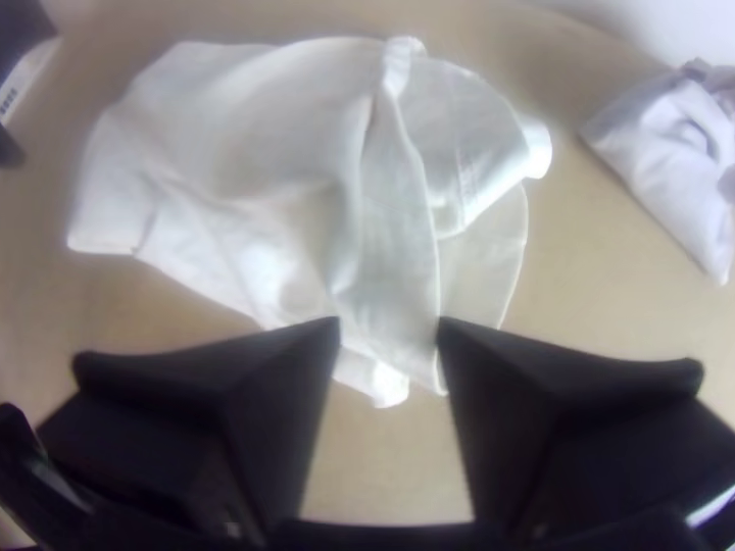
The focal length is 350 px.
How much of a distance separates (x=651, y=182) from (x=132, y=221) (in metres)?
0.33

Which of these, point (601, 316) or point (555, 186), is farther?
point (555, 186)

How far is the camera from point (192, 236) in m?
0.16

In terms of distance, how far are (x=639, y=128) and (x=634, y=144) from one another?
0.041 ft

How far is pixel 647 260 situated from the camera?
0.20 m

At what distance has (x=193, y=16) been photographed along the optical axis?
1.080ft

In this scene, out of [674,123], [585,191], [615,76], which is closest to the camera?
[674,123]

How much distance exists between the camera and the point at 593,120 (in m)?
0.23

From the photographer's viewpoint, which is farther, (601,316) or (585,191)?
(585,191)

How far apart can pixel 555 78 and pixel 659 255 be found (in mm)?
187

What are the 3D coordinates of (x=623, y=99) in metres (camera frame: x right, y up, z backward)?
(0.243, 0.161, -0.235)

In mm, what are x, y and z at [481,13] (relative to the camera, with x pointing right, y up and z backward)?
(120, 281, -286)

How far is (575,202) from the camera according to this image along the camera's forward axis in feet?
0.71

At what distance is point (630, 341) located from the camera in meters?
0.19

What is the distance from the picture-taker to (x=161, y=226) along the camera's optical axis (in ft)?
0.53

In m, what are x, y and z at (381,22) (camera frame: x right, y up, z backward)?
(0.010, 0.253, -0.287)

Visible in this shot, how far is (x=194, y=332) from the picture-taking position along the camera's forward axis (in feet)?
0.70

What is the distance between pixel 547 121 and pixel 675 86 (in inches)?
4.56

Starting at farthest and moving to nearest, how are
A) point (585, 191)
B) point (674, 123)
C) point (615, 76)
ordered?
1. point (615, 76)
2. point (585, 191)
3. point (674, 123)

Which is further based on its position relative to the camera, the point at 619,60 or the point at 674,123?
the point at 619,60

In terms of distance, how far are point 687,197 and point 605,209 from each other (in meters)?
0.07

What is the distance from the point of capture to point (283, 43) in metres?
0.29

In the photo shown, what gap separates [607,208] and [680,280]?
8.8cm
